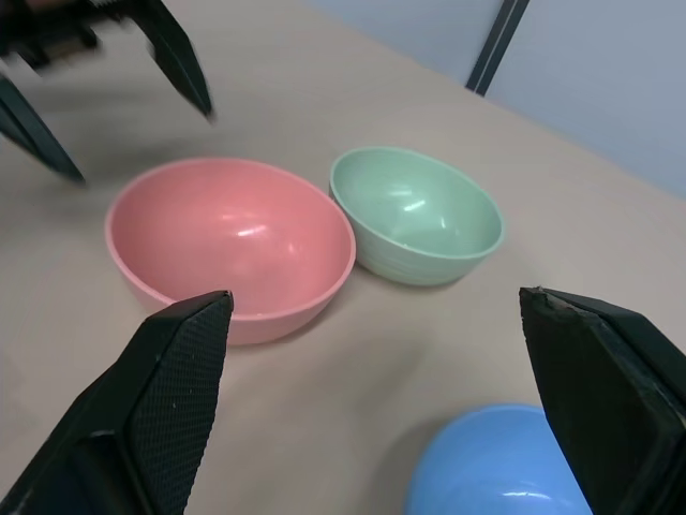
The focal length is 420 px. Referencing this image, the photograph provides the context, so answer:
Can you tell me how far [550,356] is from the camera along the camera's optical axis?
0.275 ft

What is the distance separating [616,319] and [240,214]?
0.251m

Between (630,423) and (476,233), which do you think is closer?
(630,423)

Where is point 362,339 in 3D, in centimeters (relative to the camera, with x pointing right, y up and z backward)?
(1.6, -5.2, -26.6)

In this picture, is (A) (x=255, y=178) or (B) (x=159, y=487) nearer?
(B) (x=159, y=487)

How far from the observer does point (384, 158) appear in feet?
1.159

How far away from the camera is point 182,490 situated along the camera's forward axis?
0.072 m

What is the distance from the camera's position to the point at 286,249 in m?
0.287

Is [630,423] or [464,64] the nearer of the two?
[630,423]

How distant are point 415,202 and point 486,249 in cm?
7.9

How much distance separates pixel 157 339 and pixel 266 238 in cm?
22.2

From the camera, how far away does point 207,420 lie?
0.085 m

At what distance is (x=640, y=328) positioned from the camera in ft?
0.228

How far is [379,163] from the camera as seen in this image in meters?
0.352

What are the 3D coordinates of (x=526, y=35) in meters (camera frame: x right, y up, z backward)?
(0.363, 0.424, -0.802)

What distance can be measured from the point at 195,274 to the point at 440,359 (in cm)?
16.3

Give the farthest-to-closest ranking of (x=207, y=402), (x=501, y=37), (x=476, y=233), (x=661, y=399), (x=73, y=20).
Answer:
(x=501, y=37), (x=476, y=233), (x=73, y=20), (x=207, y=402), (x=661, y=399)

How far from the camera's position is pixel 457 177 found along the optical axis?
351 mm

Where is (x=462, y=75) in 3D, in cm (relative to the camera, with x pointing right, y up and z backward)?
(25.8, 37.4, -86.6)

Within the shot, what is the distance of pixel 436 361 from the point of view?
26.8 cm

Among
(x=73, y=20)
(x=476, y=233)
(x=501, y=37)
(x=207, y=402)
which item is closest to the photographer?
(x=207, y=402)

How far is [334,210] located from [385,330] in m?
0.084

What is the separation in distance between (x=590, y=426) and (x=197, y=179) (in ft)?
0.845
